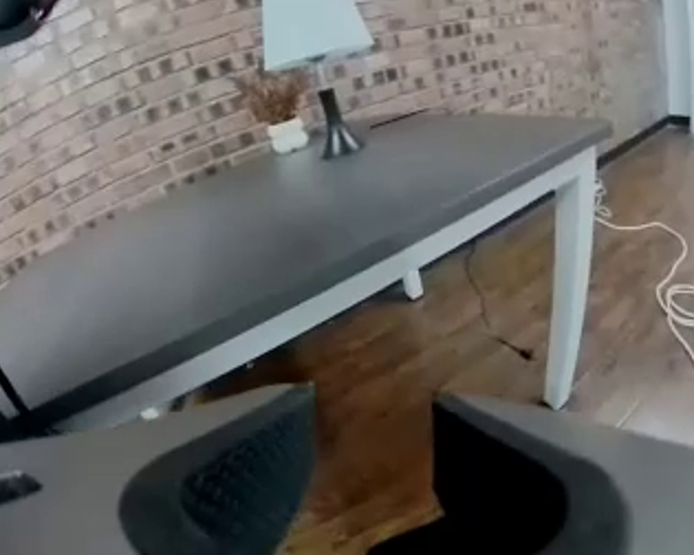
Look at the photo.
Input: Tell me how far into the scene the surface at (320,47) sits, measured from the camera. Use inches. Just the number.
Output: 19
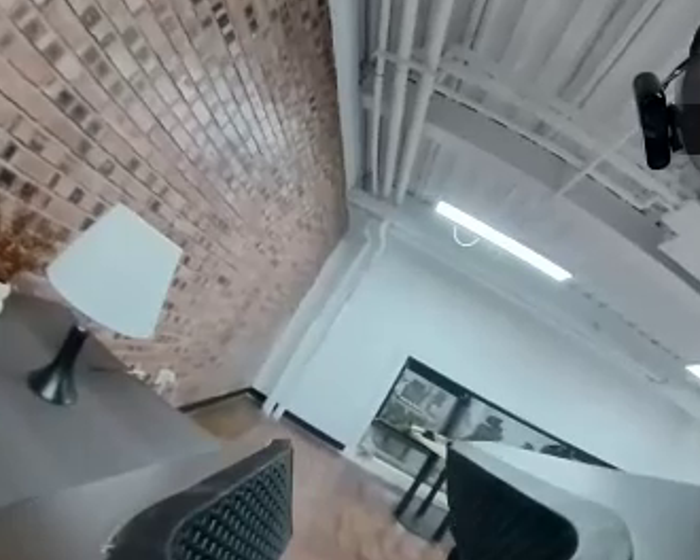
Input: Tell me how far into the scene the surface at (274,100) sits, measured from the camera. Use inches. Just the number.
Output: 54
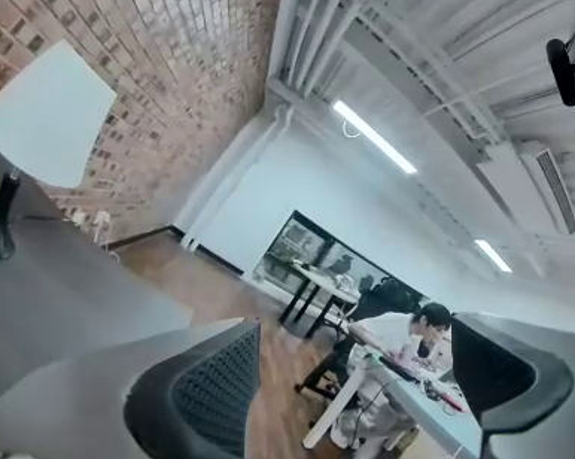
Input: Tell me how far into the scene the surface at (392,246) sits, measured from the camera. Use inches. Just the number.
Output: 143
